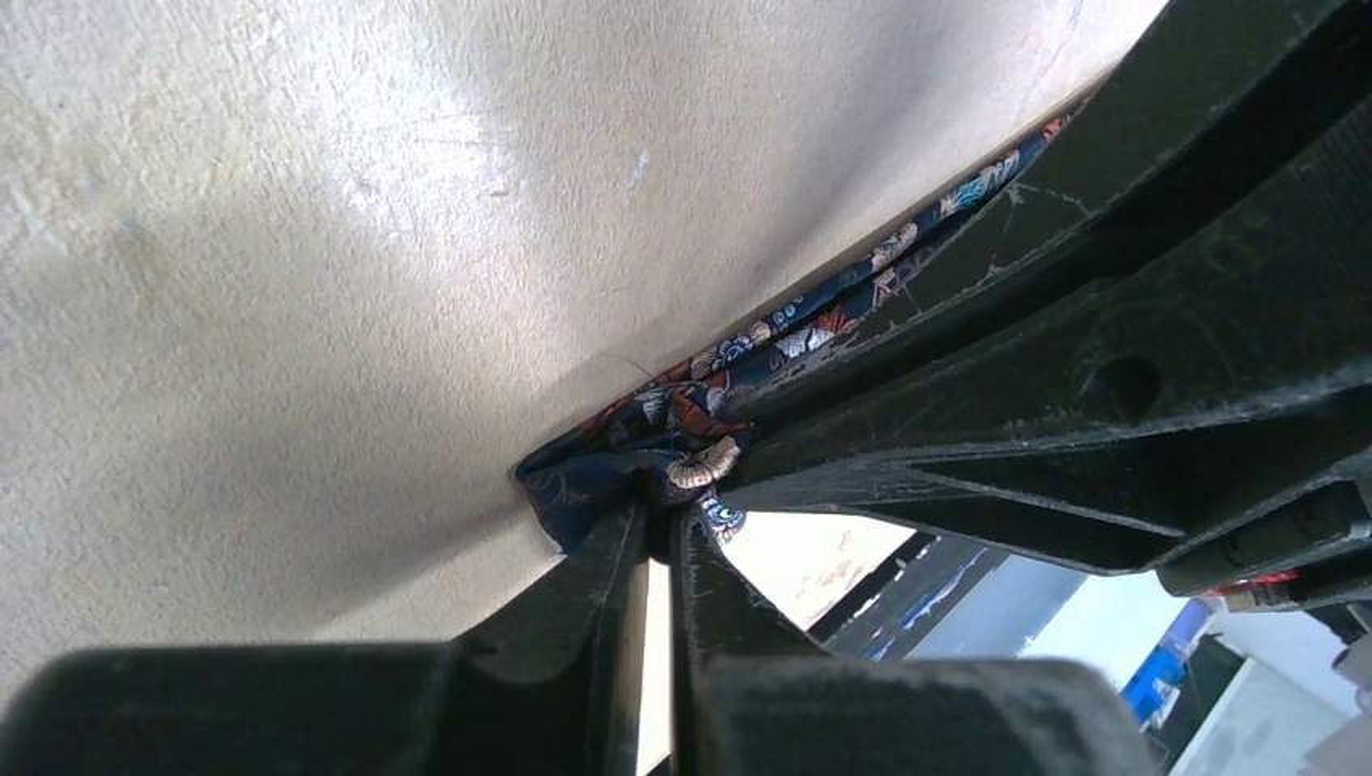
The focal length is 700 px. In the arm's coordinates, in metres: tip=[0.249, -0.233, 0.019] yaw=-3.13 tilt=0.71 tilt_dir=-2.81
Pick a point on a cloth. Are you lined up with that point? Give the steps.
Cloth: pixel (654, 445)
Spot straight below the gripper: (618, 466)
Offset right in the image ≈ 0.000 m
Offset up in the image ≈ 0.016 m
Image right, in the arm's axes = (cos(yaw), sin(yaw)) = (cos(-3.13), sin(-3.13)) = (-1.000, -0.012)
Image up, in the arm's axes = (-sin(yaw), cos(yaw)) = (0.012, -1.000)
Move = offset right × image right + offset up × image up = 0.000 × (-1.000, -0.012) + 0.016 × (0.012, -1.000) = (0.000, -0.016) m
Goal = tip + move = (0.249, -0.233) + (0.000, -0.016) = (0.249, -0.249) m
Distance to move = √(0.000² + (-0.016)²) = 0.016 m
Lined up (within 0.02 m)? 0.016 < 0.02, so yes
